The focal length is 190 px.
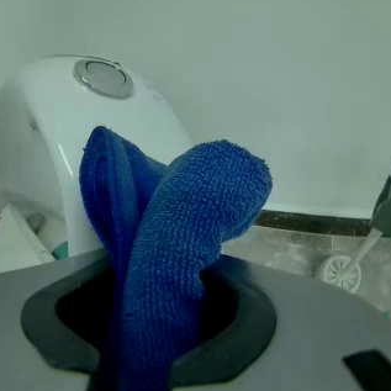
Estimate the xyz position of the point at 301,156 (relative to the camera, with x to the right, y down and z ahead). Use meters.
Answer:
(0.256, -0.085, 0.429)

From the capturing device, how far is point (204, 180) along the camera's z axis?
79 mm

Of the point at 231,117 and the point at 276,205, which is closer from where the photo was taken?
the point at 231,117

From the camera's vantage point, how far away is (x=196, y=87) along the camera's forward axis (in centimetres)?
37.9

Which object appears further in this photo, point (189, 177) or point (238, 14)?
point (238, 14)

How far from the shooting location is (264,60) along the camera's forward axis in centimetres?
29.6

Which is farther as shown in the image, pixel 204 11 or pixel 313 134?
pixel 313 134

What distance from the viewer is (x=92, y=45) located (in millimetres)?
340

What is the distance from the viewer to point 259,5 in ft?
0.740

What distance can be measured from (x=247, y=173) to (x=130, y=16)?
0.448 metres

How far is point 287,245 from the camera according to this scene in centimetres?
58.0

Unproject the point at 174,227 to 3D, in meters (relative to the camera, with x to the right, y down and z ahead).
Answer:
(-0.008, 0.012, 0.072)

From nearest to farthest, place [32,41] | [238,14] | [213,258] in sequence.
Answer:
[213,258], [238,14], [32,41]

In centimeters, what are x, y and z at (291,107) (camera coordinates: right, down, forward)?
(20.7, -17.1, 35.3)

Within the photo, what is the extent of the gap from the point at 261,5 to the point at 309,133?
10.80 inches

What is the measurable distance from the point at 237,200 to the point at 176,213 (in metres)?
0.026

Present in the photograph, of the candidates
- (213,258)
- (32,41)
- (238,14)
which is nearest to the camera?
(213,258)

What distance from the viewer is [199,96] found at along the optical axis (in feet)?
1.302

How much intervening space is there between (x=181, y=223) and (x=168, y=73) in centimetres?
41.8

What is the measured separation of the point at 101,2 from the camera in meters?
0.248

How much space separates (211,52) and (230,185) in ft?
1.179

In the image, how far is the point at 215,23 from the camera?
265mm

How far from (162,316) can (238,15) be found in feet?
1.364
